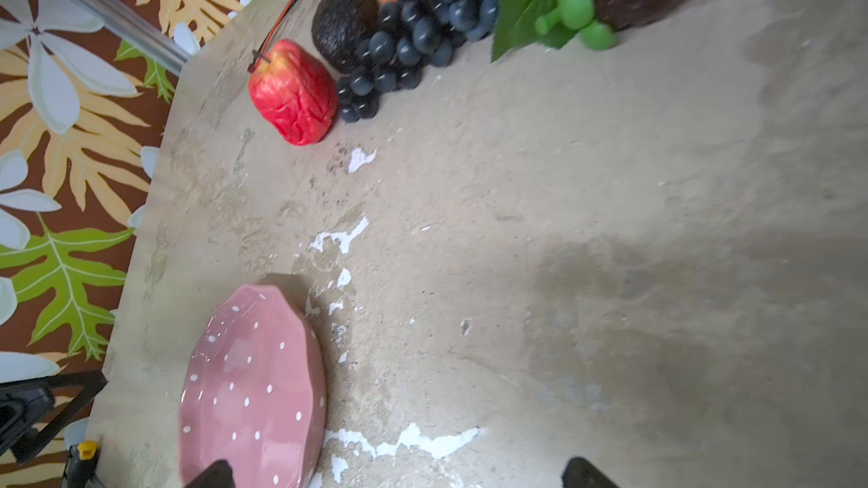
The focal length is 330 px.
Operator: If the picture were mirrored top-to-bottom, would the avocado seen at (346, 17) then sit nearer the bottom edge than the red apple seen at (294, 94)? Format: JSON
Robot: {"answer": "yes"}
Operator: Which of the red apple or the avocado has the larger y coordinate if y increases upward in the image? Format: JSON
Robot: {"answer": "the avocado"}
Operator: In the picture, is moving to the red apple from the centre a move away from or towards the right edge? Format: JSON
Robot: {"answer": "away from"}
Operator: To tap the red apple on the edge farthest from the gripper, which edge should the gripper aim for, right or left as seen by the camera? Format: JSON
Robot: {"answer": "left"}
